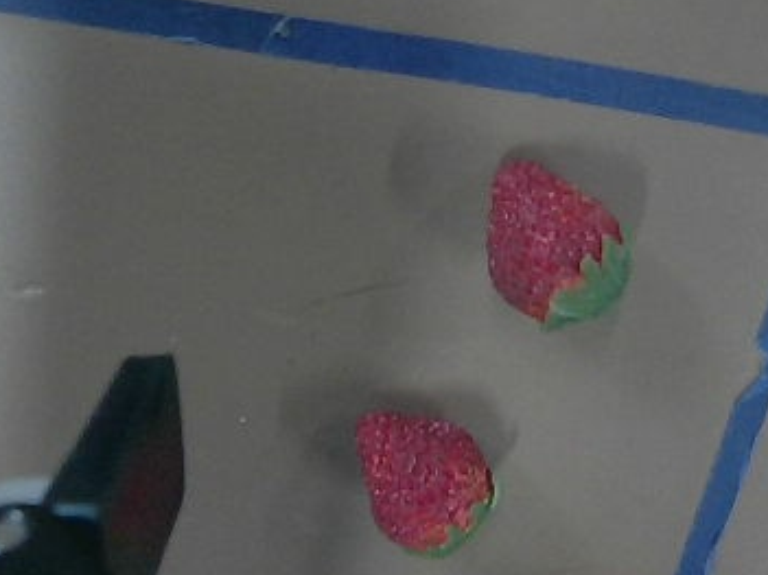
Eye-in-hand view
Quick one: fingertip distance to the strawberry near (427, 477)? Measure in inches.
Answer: 3.8 inches.
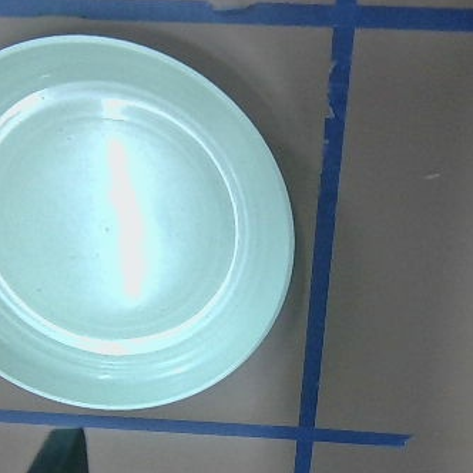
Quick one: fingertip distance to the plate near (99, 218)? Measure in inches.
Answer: 8.6 inches.
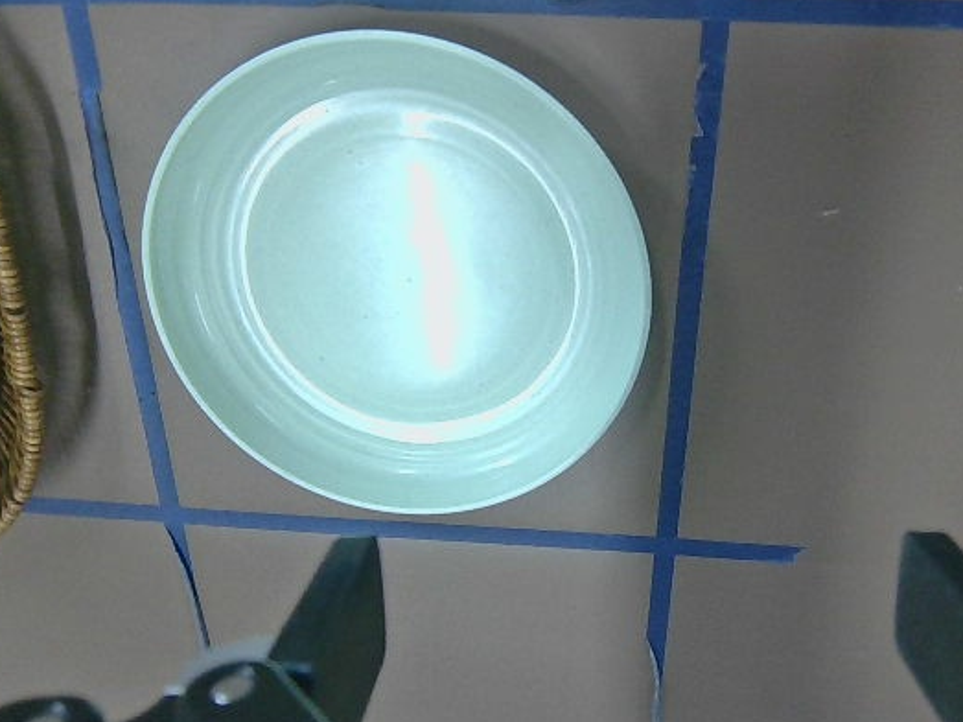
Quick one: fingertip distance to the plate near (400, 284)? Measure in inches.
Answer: 8.6 inches.
